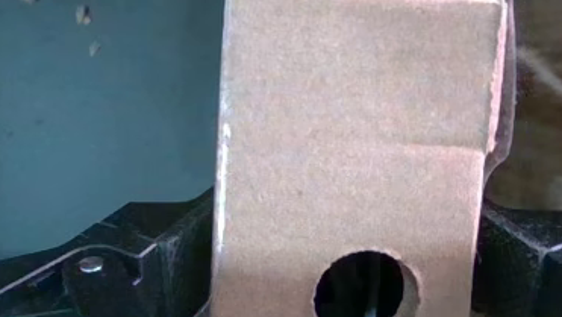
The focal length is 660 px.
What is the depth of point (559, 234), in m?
0.124
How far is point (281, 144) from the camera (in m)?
0.125
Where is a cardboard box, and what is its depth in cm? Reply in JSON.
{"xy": [368, 35], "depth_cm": 12.3}
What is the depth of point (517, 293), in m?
0.124
